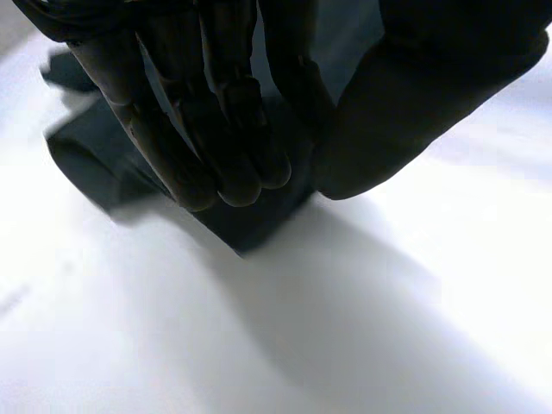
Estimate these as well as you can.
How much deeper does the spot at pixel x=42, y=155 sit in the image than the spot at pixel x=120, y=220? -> 2.9 inches
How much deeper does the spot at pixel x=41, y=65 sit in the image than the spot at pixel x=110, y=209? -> 8.8 inches
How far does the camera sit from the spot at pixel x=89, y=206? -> 11.5 inches
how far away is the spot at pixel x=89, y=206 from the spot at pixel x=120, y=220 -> 1.6 inches
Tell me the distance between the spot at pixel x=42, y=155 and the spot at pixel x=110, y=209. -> 5.4 inches
